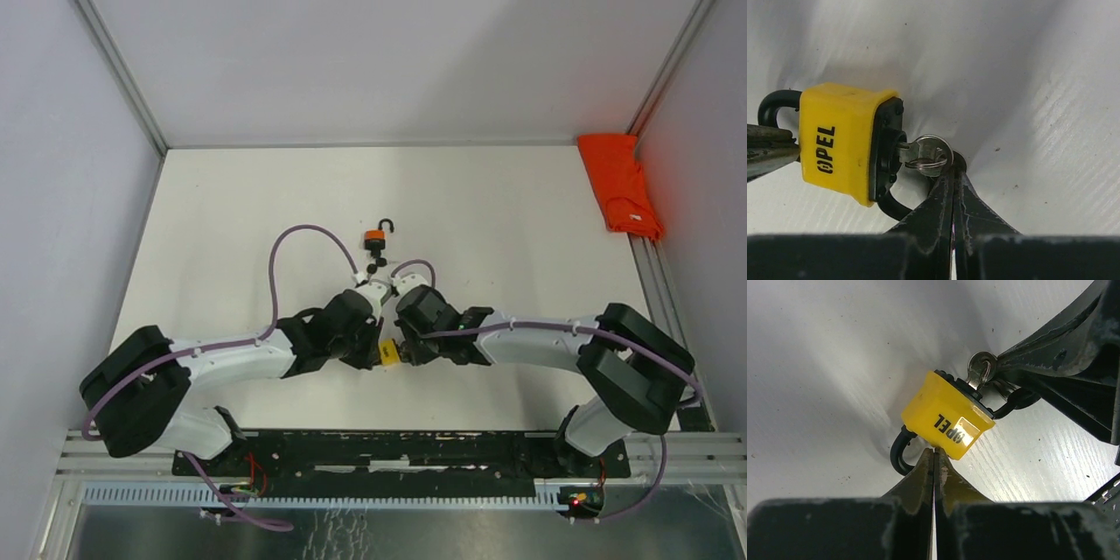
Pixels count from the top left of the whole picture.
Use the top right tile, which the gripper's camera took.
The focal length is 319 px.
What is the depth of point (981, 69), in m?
0.139
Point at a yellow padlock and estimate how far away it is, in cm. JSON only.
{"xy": [842, 140], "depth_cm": 12.4}
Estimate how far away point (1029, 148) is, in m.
0.148
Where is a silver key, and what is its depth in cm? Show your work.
Position in the image: (924, 154)
Endpoints: (900, 156), (953, 156)
Size in the image = 953 - 900 = 53 px
Actual size ≈ 2.4 cm
Depth = focal length × actual size / size in the image = 319 × 2.4 / 53 = 14.4 cm
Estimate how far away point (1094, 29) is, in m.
0.130
